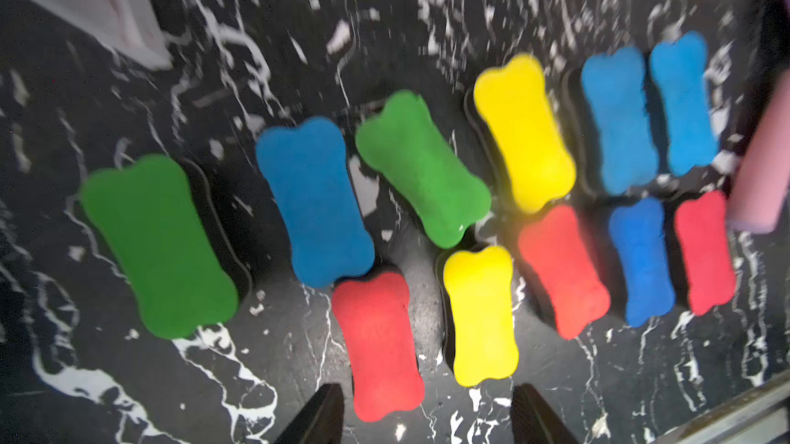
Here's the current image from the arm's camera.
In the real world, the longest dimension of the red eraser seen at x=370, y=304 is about 2.6 inches.
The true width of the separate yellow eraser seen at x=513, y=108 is 1.4 inches.
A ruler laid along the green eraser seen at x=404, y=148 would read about 2.6 inches.
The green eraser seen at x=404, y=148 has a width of 1.3 inches.
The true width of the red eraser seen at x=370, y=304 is 1.3 inches.
